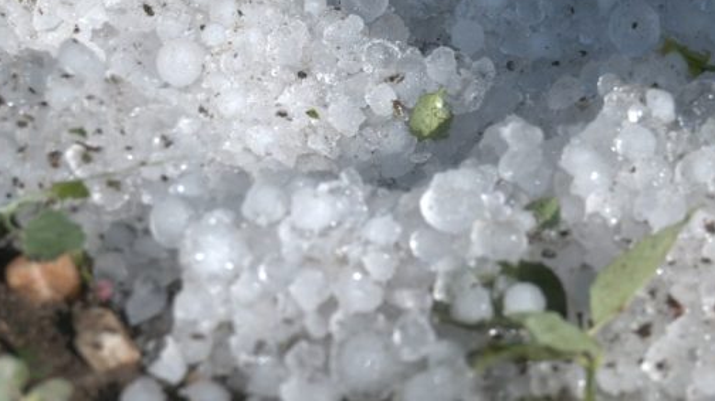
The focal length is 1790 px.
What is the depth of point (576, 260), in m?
0.576
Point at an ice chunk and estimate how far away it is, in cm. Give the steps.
Position in the image: (214, 247)
Endpoints: (203, 217), (226, 279)
Size in the image = √((226 − 203)² + (279 − 217)²) = 66 px
Real size ≈ 2.1 cm
Depth = focal length × real size / size in the image = 1790 × 2.1 / 66 = 57.0 cm
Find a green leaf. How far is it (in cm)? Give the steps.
Position in the image: (630, 274)
Endpoints: (590, 330), (688, 213)
Size in the image = √((688 − 590)² + (330 − 213)²) = 153 px
Real size ≈ 4.7 cm
Depth = focal length × real size / size in the image = 1790 × 4.7 / 153 = 55.0 cm
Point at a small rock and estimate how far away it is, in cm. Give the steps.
Position in the image: (44, 279)
Endpoints: (6, 277), (81, 282)
Size in the image = √((81 − 6)² + (282 − 277)²) = 75 px
Real size ≈ 2.3 cm
Depth = focal length × real size / size in the image = 1790 × 2.3 / 75 = 54.9 cm
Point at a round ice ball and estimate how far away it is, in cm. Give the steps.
Position in the image: (453, 200)
Endpoints: (430, 224), (480, 176)
Size in the image = √((480 − 430)² + (224 − 176)²) = 69 px
Real size ≈ 2.2 cm
Depth = focal length × real size / size in the image = 1790 × 2.2 / 69 = 57.1 cm
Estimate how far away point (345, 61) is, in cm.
65.9
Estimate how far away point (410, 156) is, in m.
0.641
